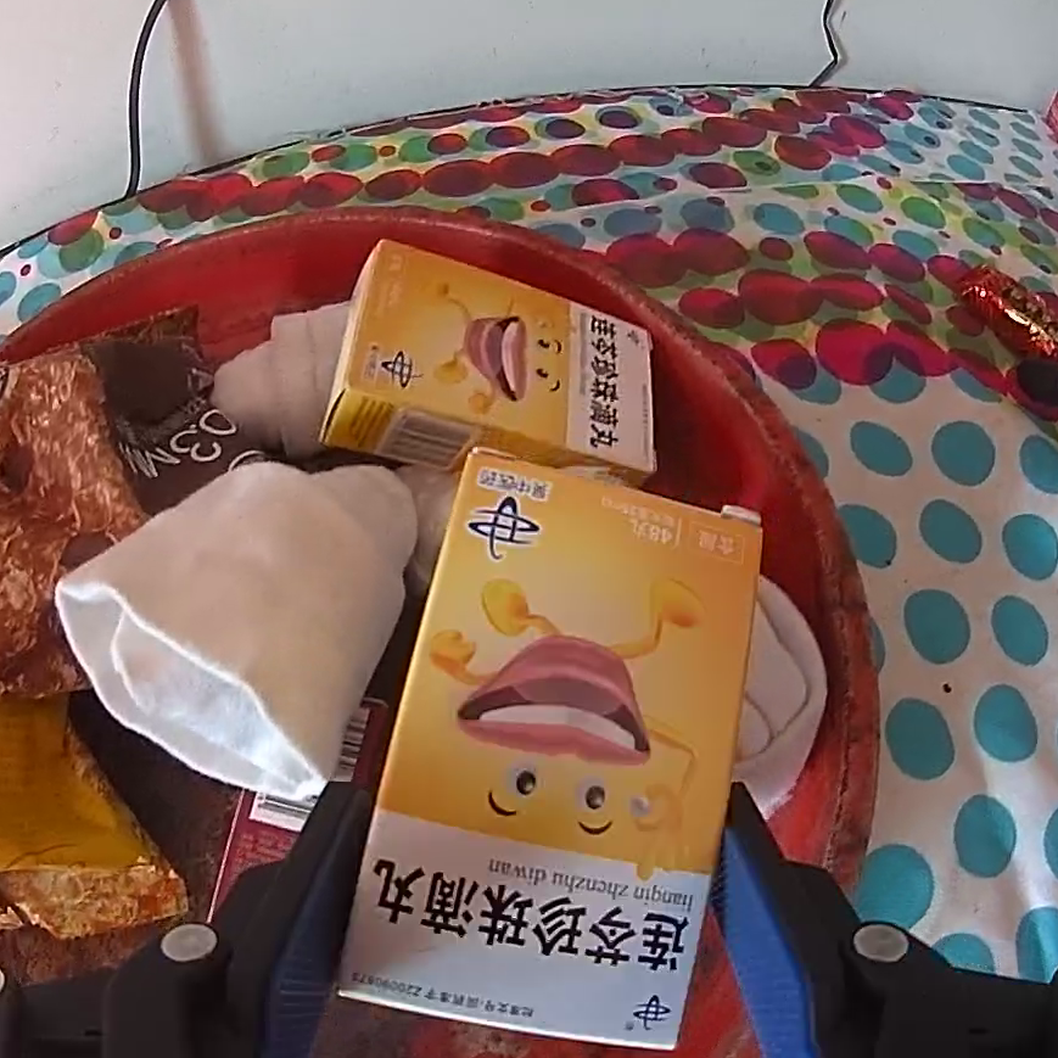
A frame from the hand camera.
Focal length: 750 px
| object width the yellow box at 542,851 | 2.0 in |
| the white cloth at 230,631 camera depth | 5.1 in |
| the yellow box at 542,851 observed depth | 4.0 in |
